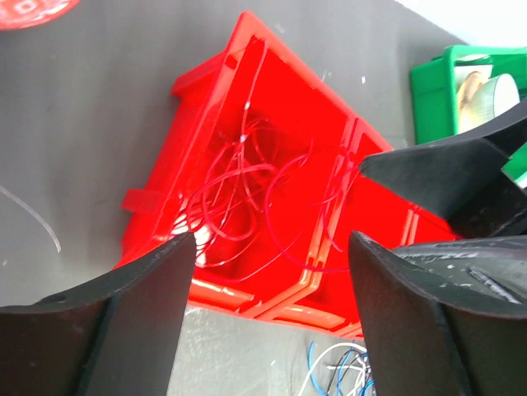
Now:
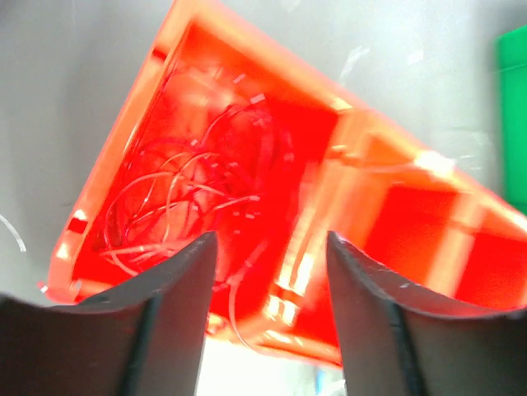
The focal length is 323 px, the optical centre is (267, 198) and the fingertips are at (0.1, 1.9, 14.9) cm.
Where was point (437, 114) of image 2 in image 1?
[378, 125]
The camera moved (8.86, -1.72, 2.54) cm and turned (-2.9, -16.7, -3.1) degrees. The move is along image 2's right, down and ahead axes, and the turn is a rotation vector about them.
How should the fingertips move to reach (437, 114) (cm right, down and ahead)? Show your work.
In image 1: (378, 125)
Lens distortion: small
With the camera's turn undone = (378, 125) rotated by (2.9, 16.7, 3.1) degrees = (507, 104)
Parallax in x = 507 − 437 = 70 px
Pixels from centre = 507 − 267 = 240 px
Depth = (focal length × move right − pixels from centre × move ahead) ÷ parallax = (323 × 8.86 − 240 × 2.54) ÷ 70 = (2861.78 − 609.6) ÷ 70 = 2252.18 ÷ 70 = 32.2 cm
Right of the camera ≈ 17.2 cm
Down from the camera ≈ -8.5 cm
Offset = (right, down, depth) − fingertips = (17.2, -8.5, 32.2) − (0.1, 1.9, 14.9) = (17.1, -10.4, 17.3) cm
If I closed now, would that point be between the fingertips? no
